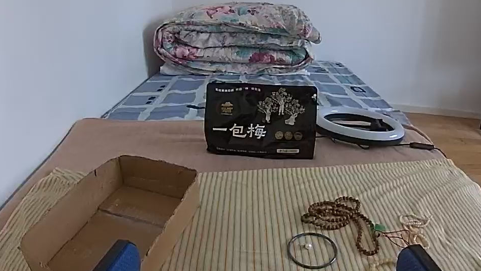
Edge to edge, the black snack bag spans 15 cm.
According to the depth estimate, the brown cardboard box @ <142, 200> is 49 cm from the camera.
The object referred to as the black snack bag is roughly 24 cm long.
